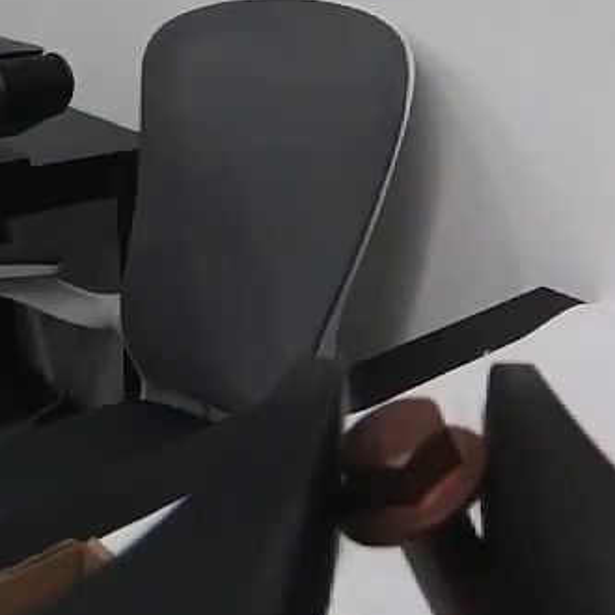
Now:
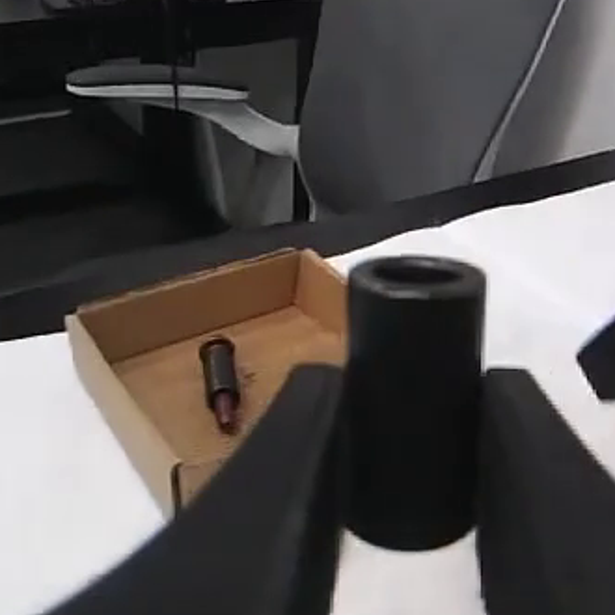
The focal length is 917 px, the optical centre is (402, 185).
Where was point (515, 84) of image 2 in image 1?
[352, 252]
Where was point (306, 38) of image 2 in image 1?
[125, 198]
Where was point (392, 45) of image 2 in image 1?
[217, 210]
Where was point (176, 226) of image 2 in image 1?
out of view
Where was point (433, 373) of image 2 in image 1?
moved
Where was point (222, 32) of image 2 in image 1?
[28, 200]
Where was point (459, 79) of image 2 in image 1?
[292, 246]
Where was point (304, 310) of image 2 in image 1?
out of view
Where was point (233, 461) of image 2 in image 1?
on the gripper
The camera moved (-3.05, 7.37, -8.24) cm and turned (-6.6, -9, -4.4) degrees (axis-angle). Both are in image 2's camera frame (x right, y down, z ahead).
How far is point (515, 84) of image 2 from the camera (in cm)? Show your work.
In image 1: (352, 252)
Lens distortion: small
With the camera's turn undone = (352, 252) rotated by (6.6, 9, 4.4) degrees = (495, 148)
Shift in y = 148 - 84 = 64 px
Pixels from centre = 148 - 185 = -37 px
Depth = (focal length · move down - pixels from centre · move ahead) / shift = (917 · 7.37 - (-37) · (-8.24)) / 64 = (6758.29 - 304.88) / 64 = 6453.41 / 64 = 100.8 cm
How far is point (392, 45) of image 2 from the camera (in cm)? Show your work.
In image 1: (217, 210)
Lens distortion: small
With the camera's turn undone = (217, 210) rotated by (6.6, 9, 4.4) degrees = (366, 96)
Shift in y = 96 - 45 = 51 px
Pixels from centre = 96 - 185 = -89 px
Depth = (focal length · move down - pixels from centre · move ahead) / shift = (917 · 7.37 - (-89) · (-8.24)) / 51 = (6758.29 - 733.36) / 51 = 6024.93 / 51 = 118.1 cm
